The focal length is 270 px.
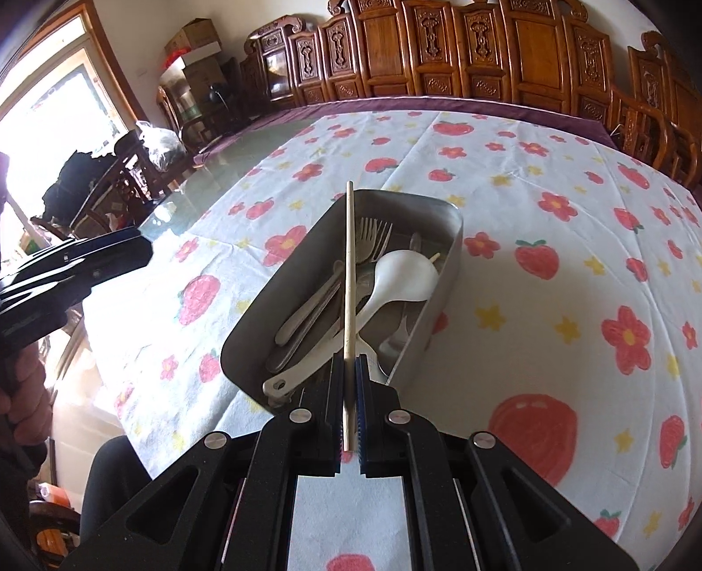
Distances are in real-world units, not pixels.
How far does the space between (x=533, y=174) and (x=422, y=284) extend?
277mm

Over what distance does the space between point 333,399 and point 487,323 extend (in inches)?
6.31

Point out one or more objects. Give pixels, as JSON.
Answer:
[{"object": "pale wooden chopstick", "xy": [349, 263]}]

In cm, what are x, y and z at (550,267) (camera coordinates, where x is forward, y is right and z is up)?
(21.1, 19.3, 2.0)

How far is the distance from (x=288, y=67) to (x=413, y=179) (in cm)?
151.6

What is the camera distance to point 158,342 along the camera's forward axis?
0.934 ft

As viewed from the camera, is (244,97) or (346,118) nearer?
(346,118)

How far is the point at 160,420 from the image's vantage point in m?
0.213

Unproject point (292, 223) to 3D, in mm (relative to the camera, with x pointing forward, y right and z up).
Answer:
(350, -78, 82)

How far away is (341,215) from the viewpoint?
264 mm

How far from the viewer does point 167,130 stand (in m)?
1.330

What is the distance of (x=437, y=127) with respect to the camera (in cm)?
44.9

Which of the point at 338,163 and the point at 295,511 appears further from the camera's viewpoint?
the point at 338,163

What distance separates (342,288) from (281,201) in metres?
0.218

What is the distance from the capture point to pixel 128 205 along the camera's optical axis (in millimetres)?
861

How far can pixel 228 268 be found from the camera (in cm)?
33.2

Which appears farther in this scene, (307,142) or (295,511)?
(307,142)

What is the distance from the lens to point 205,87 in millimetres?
1262
